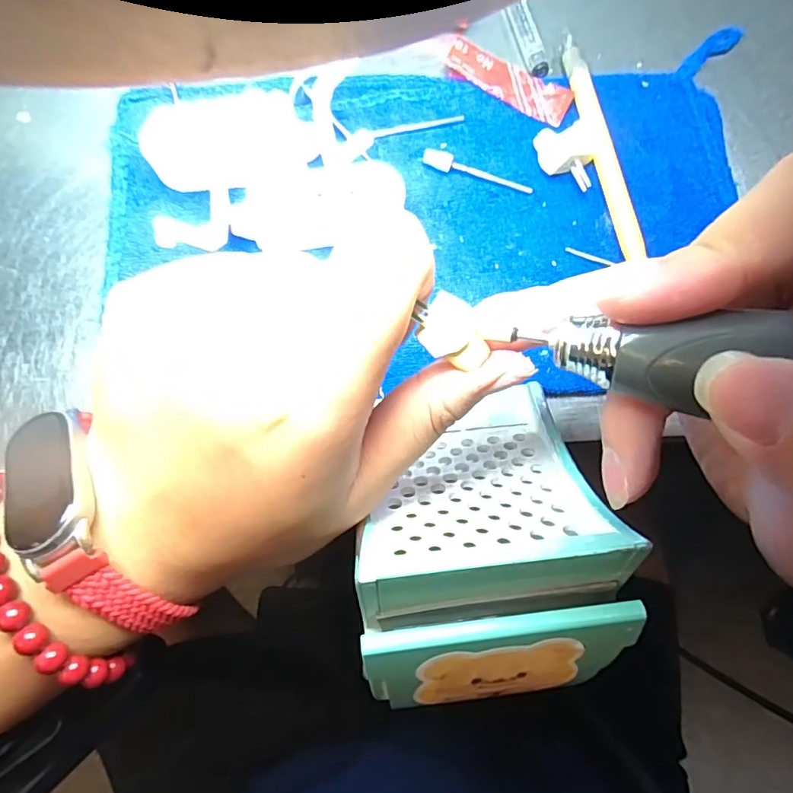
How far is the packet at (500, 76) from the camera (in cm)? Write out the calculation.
Endpoints: (447, 52), (567, 112)
True span ≈ 6.1 cm
Apparent span = √((567 - 447)² + (112 - 52)²) = 134 px
Focal length ≈ 510 px
Distance = focal length · true span / apparent span = 510 · 6.1 / 134 = 23.2 cm
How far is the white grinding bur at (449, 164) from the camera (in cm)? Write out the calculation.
Endpoints: (424, 151), (531, 193)
True span ≈ 5.0 cm
Apparent span = √((531 - 424)² + (193 - 151)²) = 115 px
Distance = focal length · true span / apparent span = 510 · 5.0 / 115 = 22.2 cm
